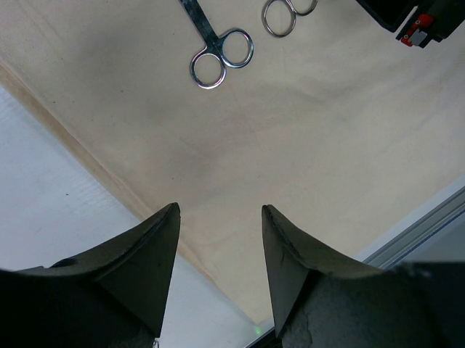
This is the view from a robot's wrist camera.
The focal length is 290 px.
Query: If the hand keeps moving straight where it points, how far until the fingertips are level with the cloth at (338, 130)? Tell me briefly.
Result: Estimated 5.4 inches.
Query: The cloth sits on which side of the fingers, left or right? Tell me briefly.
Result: Right, no doubt.
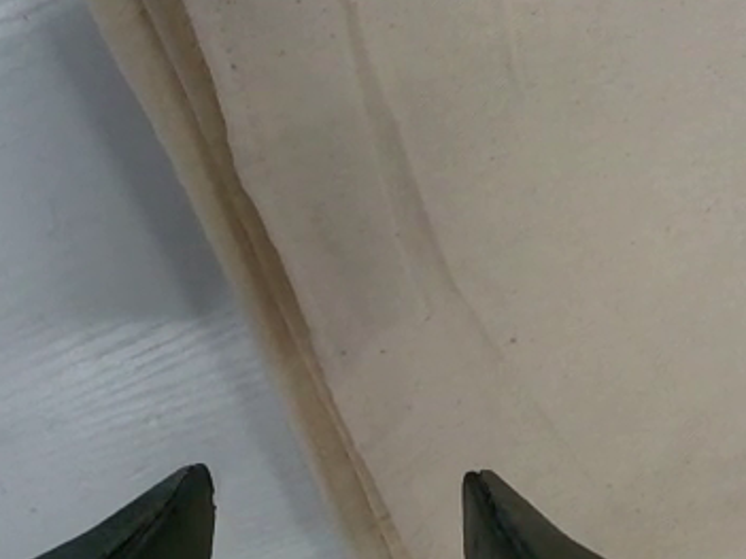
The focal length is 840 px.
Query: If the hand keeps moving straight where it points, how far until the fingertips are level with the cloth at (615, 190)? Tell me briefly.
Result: Estimated 2.7 inches.
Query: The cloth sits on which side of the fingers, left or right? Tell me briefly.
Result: Right, no doubt.
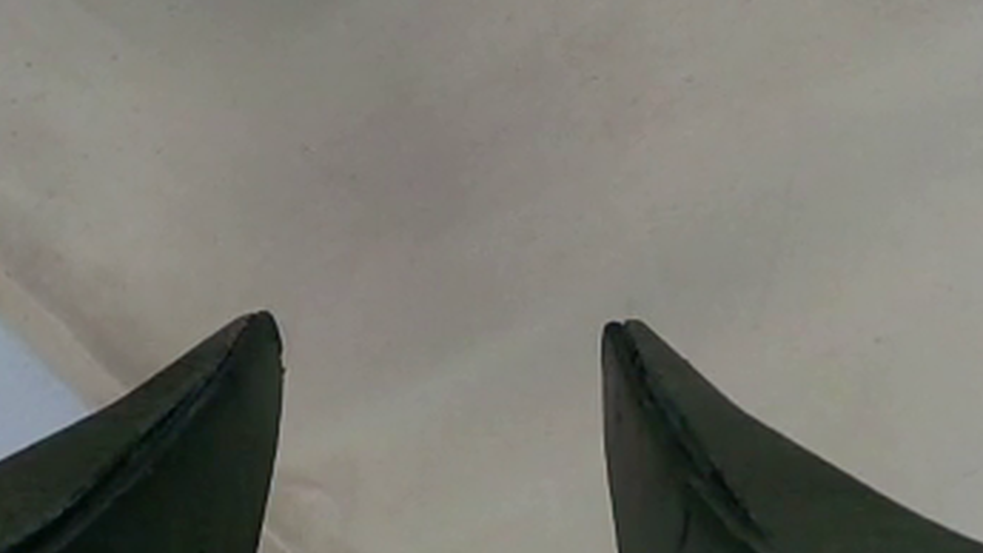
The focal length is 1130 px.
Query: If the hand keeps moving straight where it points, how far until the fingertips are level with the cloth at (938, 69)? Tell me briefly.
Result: Estimated 4.1 inches.
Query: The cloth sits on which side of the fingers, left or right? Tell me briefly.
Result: Right, no doubt.
